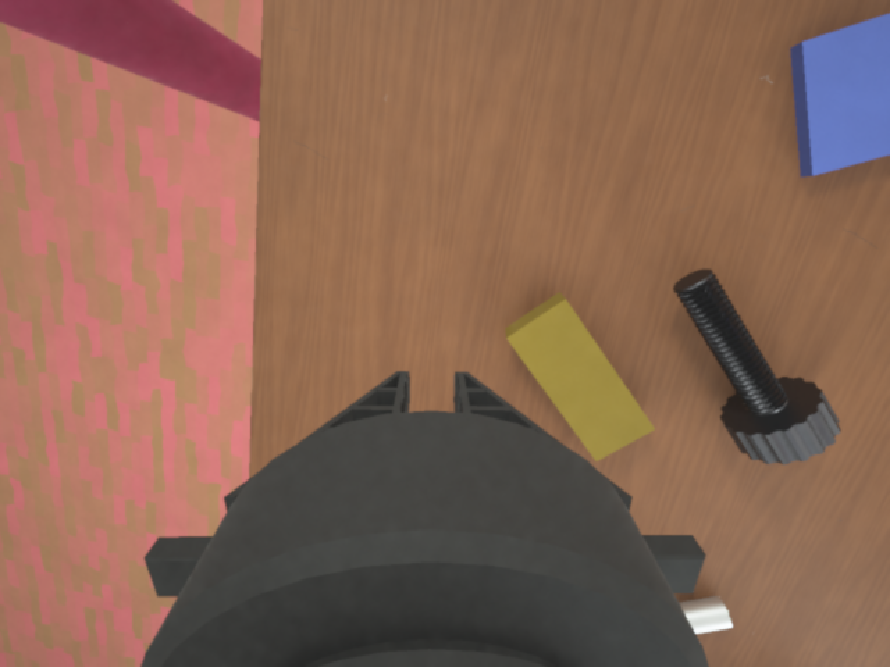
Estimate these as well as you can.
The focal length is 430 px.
left or right of the gripper, the block at pixel 577,377? right
What planar nudge makes the fingers point straight at the bolt? No need to be exact. 0.17 metres to the right, then 0.04 metres down
How far does the arm still need to advance before the fingertips are even with the tile at pixel 843,96? No need to be exact. 0.09 metres
What's the planar correction from the current tool axis to the tile at pixel 843,96? No need to be exact. 0.20 metres to the right, then 0.11 metres up
What distance along the pointing axis separates the jaws from the bolt? No need to be exact. 0.05 metres
Should the TCP slide left or right to align with the point at 676,224? right
